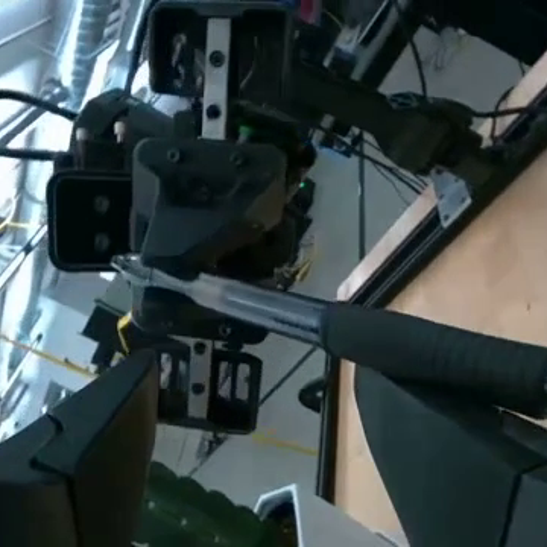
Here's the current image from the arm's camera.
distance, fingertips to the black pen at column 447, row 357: 41 mm
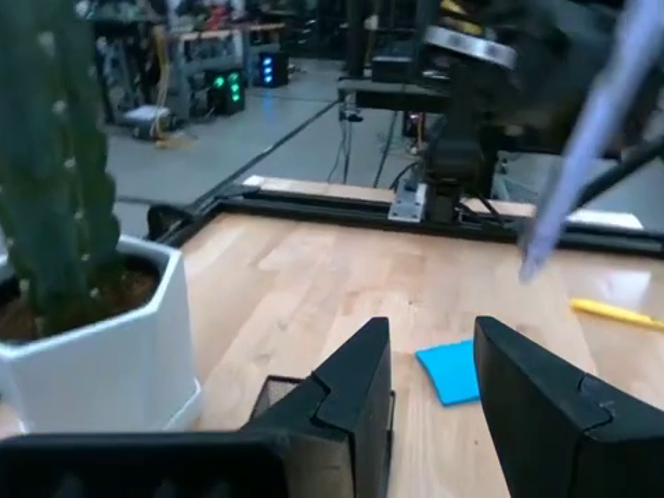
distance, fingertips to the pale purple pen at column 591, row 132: 118 mm
